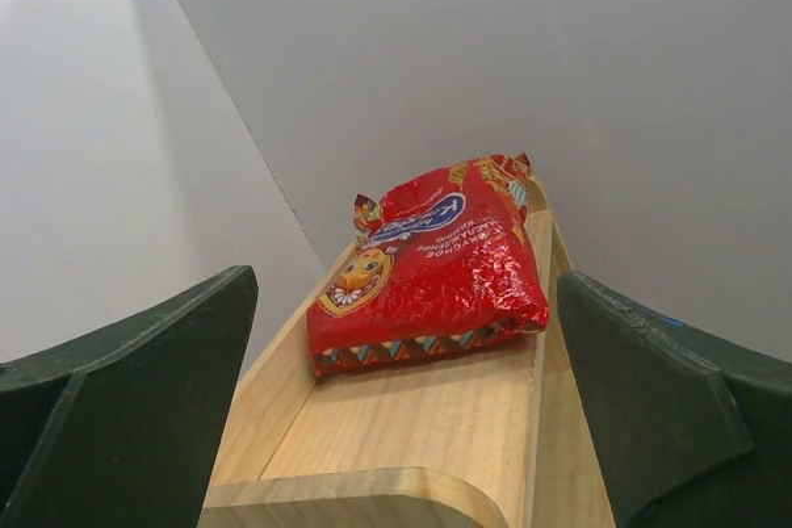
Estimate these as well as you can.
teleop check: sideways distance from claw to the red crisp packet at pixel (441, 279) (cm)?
2.4 cm to the right
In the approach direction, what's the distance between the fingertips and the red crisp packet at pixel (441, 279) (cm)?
about 12.1 cm
